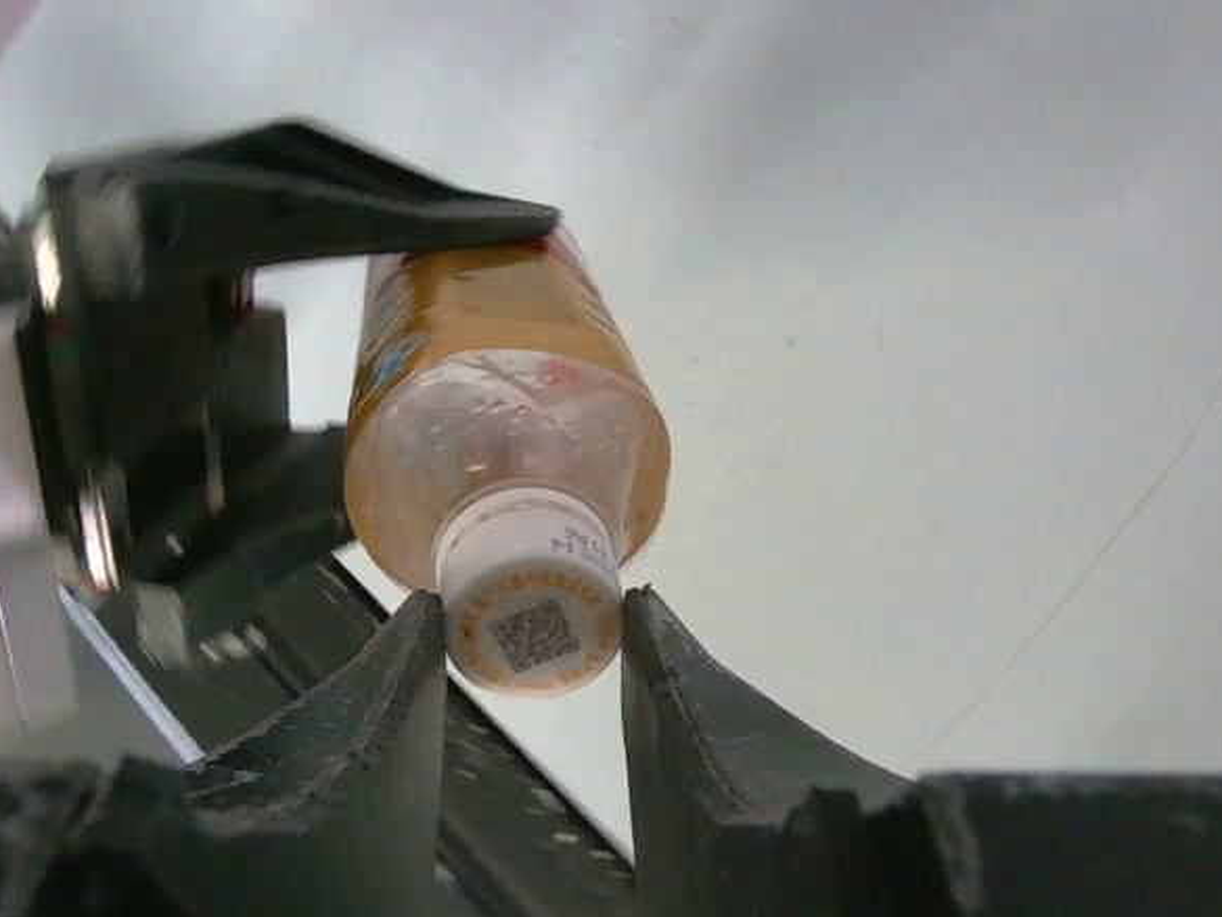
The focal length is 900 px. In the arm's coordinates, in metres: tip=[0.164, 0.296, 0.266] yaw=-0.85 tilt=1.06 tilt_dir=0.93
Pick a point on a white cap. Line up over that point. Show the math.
White cap: at (522, 553)
Where the gripper would land: (534, 611)
Gap right in the image: about 0.002 m
Gap up in the image: about 0.009 m
Image right, in the arm's axes = (cos(yaw), sin(yaw)) = (cos(-0.85), sin(-0.85)) = (0.660, -0.751)
Image up, in the arm's axes = (-sin(yaw), cos(yaw)) = (0.751, 0.660)
Move = gap right * image right + gap up * image up = 0.002 * (0.660, -0.751) + 0.009 * (0.751, 0.660) = (0.008, 0.004) m
Target = tip + move = (0.164, 0.296) + (0.008, 0.004) = (0.172, 0.300) m
Length of the move = sqrt(0.008^2 + 0.004^2) = 0.009 m
Lined up before moving (within 0.02 m)? 0.009 < 0.02, so yes
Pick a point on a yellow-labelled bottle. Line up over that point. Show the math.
Yellow-labelled bottle: at (509, 459)
Where the gripper would land: (534, 611)
Gap right in the image: about -0.009 m
Gap up in the image: about 0.028 m
Image right, in the arm's axes = (cos(yaw), sin(yaw)) = (cos(-0.85), sin(-0.85)) = (0.660, -0.751)
Image up, in the arm's axes = (-sin(yaw), cos(yaw)) = (0.751, 0.660)
Move = gap right * image right + gap up * image up = -0.009 * (0.660, -0.751) + 0.028 * (0.751, 0.660) = (0.015, 0.025) m
Target = tip + move = (0.164, 0.296) + (0.015, 0.025) = (0.179, 0.321) m
Length of the move = sqrt(0.015^2 + 0.025^2) = 0.029 m
Lined up before moving (within 0.02 m)? 0.029 >= 0.02, so no
